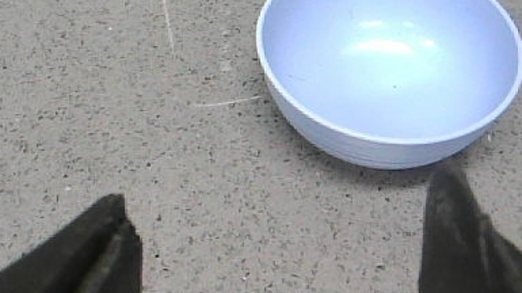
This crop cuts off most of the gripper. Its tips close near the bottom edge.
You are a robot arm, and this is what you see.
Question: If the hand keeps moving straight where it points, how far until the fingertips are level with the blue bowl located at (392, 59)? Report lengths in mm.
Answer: 273

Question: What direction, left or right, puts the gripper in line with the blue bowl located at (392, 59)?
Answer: right

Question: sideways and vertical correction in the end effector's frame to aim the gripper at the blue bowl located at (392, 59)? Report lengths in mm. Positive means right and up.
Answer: 61, -42

